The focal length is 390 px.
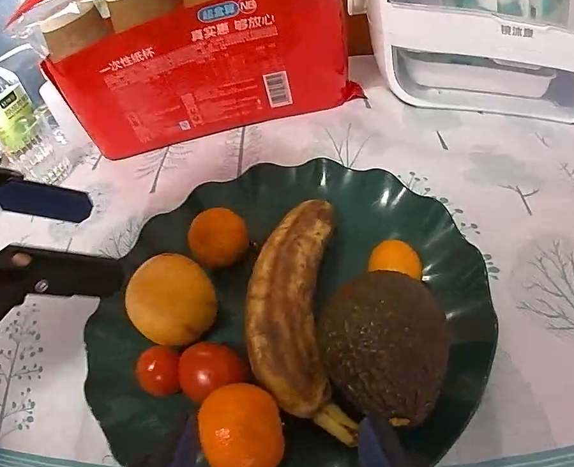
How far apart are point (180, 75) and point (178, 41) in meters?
0.036

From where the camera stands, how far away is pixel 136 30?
294mm

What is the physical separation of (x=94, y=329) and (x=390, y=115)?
1.069ft

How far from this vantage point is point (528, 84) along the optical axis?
329 mm

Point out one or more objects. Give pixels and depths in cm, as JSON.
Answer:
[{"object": "brown banana", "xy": [289, 303], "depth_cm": 18.9}, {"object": "tree-print cloth", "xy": [564, 296], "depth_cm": 20.5}, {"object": "avocado", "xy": [385, 347], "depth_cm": 15.0}, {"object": "yellow round fruit", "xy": [171, 299], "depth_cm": 19.9}, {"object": "dark green scalloped plate", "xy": [462, 306], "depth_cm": 19.3}]

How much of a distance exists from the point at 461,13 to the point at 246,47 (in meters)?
0.191

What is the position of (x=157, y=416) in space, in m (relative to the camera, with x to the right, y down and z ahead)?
(-0.071, 0.096, 0.185)

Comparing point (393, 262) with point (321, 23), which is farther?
point (321, 23)

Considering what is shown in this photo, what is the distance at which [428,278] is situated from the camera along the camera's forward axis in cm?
21.5

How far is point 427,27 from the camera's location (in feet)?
0.971

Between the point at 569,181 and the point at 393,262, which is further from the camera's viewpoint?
the point at 569,181

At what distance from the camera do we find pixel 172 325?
0.199 meters

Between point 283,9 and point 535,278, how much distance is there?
287mm

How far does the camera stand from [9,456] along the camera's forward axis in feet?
0.619

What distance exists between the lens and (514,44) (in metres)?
0.280

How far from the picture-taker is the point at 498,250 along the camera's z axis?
238 millimetres

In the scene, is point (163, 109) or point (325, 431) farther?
point (163, 109)

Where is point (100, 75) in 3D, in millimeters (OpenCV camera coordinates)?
(-170, -158, 319)
